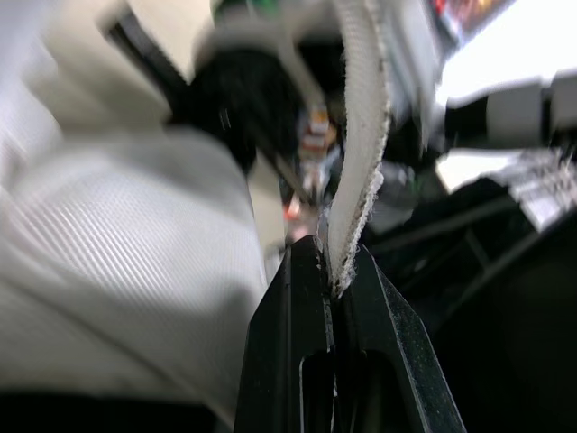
Input: Please tell me the depth of point (51,184) as seen from the camera. Report lengths in centimeters. Reply in plain English.
Output: Point (51,184) sits 7.8 cm from the camera.
Input: What depth does the camera see point (498,125) at in centimeters? Reply in plain English.
Output: As far as I can tell, point (498,125) is 30.3 cm from the camera.
Input: When you look at this photo, can you tell me which of the two, point (233,253) or point (46,248), is positioned farther away from the camera that took it? Reply in plain English.
Output: Measured from the camera, the farther of point (233,253) and point (46,248) is point (233,253).
Input: How far into the scene is point (67,170), counting from the camera in centimeters? Reply in plain English.
Output: The depth at point (67,170) is 8.5 cm.
Input: In this picture, how far from the camera is point (215,337) in centimeters? Reply in plain English.
Output: Point (215,337) lies at roughly 7.9 cm from the camera.
Input: what is distance of point (224,346) to the camera
Report lengths in centimeters. Reply in plain English.
Output: The z-distance from the camera to point (224,346) is 7.9 cm.
